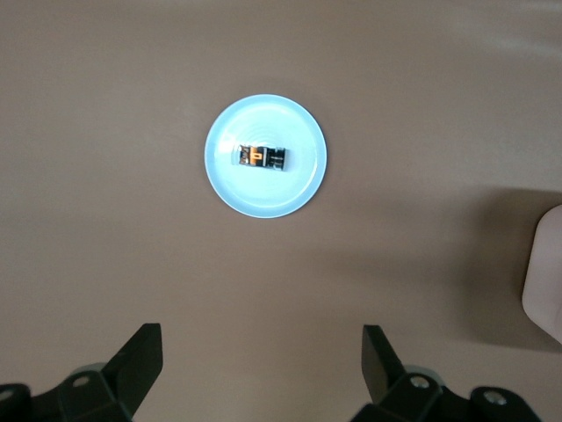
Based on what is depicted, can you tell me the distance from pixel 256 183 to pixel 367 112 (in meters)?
0.201

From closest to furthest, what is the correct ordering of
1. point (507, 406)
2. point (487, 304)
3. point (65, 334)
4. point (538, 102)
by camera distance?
point (507, 406), point (538, 102), point (487, 304), point (65, 334)

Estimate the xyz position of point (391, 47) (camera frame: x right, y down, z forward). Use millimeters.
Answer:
(160, -248, 503)

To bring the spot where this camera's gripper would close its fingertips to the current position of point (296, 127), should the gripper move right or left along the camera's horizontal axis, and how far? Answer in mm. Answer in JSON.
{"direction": "right", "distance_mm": 29}

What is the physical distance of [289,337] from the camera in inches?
22.49

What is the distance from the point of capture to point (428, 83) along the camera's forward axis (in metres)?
0.507

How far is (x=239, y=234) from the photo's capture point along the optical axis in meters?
0.552

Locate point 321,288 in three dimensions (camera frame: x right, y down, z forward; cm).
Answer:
(6.2, 12.1, 55.7)

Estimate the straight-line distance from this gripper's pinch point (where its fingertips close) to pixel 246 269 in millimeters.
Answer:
399

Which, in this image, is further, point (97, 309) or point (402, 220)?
point (97, 309)

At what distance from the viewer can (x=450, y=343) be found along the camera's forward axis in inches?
22.03

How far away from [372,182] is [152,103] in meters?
0.366

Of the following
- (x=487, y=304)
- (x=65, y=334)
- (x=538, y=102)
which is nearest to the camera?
(x=538, y=102)

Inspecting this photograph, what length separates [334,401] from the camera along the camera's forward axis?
0.584 metres

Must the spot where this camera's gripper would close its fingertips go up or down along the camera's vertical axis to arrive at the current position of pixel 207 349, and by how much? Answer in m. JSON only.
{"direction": "down", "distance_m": 0.169}

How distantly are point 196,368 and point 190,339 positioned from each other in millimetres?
54

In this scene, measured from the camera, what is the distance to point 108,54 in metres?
0.523

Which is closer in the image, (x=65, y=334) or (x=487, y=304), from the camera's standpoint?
(x=487, y=304)

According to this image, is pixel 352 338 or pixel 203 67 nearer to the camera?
pixel 203 67

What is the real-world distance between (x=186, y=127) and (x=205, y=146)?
4.1cm

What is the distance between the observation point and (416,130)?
51.7cm

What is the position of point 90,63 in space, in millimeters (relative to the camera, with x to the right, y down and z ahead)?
(-302, -236, 526)

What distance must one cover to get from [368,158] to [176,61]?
0.331m

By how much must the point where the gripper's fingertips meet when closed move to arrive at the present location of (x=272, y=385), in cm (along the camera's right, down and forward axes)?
(-0.9, 23.2, 42.1)

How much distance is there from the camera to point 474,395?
0.098 meters

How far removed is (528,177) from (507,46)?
19.7 centimetres

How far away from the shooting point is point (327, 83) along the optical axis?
0.514m
